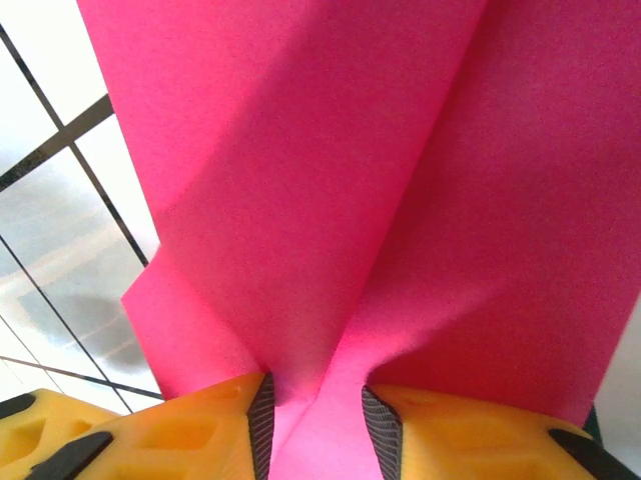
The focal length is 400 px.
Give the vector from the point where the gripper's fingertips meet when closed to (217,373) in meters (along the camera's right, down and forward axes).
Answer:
(-0.030, 0.001, 0.015)

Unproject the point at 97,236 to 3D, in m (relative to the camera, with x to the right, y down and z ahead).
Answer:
(-0.059, -0.002, 0.105)

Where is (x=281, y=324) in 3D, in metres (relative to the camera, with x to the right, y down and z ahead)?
(-0.008, 0.018, 0.087)

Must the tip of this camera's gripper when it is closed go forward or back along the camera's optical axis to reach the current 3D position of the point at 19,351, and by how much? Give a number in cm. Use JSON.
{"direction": "forward", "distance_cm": 14.6}

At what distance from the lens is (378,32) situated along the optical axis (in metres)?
0.052

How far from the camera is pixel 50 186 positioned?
0.103 metres

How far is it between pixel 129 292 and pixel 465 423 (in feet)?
0.289

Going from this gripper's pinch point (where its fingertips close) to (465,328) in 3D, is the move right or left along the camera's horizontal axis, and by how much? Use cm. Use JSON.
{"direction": "right", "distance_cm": 2.3}

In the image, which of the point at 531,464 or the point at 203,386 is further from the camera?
the point at 203,386

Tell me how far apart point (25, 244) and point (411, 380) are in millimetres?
136

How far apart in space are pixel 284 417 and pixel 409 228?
0.223 feet

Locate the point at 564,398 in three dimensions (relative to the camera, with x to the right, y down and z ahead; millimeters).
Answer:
(42, 26, 67)

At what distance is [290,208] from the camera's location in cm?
7.1

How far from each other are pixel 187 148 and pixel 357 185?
3.4cm

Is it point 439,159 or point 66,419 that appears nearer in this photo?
point 439,159

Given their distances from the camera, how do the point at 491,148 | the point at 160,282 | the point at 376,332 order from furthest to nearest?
1. the point at 160,282
2. the point at 376,332
3. the point at 491,148

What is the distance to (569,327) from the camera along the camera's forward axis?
6.1cm

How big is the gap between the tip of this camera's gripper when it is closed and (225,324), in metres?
0.029

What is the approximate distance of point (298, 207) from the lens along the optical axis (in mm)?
70

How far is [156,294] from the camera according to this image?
10.2cm

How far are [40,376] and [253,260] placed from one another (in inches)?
9.78

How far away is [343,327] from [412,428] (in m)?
0.023

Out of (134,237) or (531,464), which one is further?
(134,237)

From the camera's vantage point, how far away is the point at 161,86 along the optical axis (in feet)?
0.228

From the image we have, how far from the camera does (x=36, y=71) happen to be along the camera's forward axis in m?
0.079

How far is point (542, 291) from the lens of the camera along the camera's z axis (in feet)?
0.200

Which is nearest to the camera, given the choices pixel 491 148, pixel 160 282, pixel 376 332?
pixel 491 148
